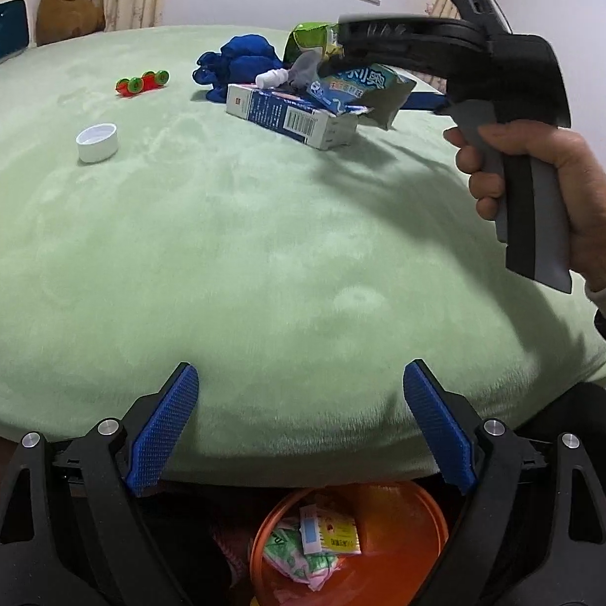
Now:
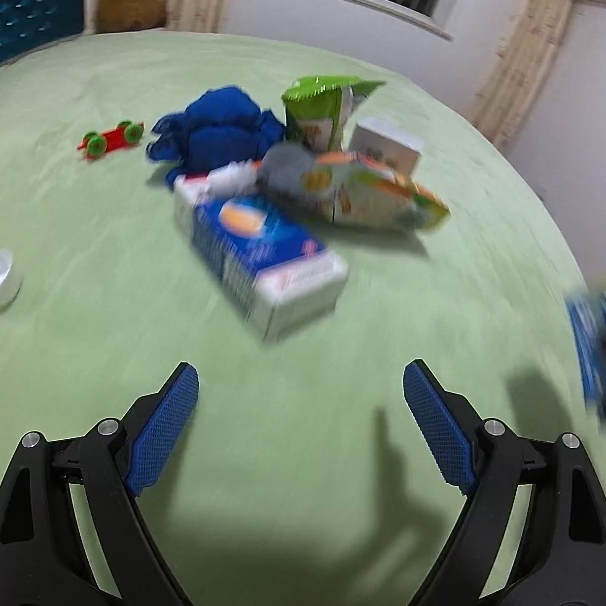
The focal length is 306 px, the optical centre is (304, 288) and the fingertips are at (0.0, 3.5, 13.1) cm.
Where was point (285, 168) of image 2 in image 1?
[306, 69]
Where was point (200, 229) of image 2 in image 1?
[259, 104]
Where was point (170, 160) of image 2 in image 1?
[212, 81]
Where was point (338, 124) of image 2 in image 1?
[328, 50]
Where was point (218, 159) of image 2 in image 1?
[253, 74]
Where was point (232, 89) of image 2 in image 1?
[253, 35]
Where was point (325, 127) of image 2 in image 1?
[319, 51]
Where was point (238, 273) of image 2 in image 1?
[297, 116]
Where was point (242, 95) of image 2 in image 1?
[261, 38]
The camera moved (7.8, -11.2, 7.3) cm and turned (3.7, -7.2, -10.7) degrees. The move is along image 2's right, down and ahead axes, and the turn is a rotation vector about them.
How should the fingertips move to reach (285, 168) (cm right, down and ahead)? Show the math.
Match in image 1: (306, 69)
Lens distortion: too large to triangulate
Estimated depth ≈ 16.5 cm
Right of the camera ≈ -1.1 cm
Down from the camera ≈ -6.9 cm
From the fingertips = (right, down, depth) - fingertips = (-1.1, -6.9, 16.5) - (0.0, 3.5, 13.1) = (-1.1, -10.4, 3.4) cm
Between the fingers? no
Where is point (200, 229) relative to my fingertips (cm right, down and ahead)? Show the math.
Match in image 1: (259, 104)
Lens distortion: large, but it mostly cancels out here
Corrected for the turn = (259, 104) rotated by (-3.7, 7.2, 10.7) degrees = (330, 129)
Disparity in x = 330 - 200 = 130 px
Pixels from centre = 330 - 304 = 26 px
Depth = (focal length × move right - pixels from centre × move ahead) / disparity = (306 × 7.8 - 26 × 7.3) / 130 = (2386.8 - 189.8) / 130 = 2197 / 130 = 16.9 cm
Right of the camera ≈ -6.0 cm
Down from the camera ≈ -3.5 cm
From the fingertips = (right, down, depth) - fingertips = (-6.0, -3.5, 16.9) - (0.0, 3.5, 13.1) = (-6.0, -7.0, 3.8) cm
Between the fingers? no
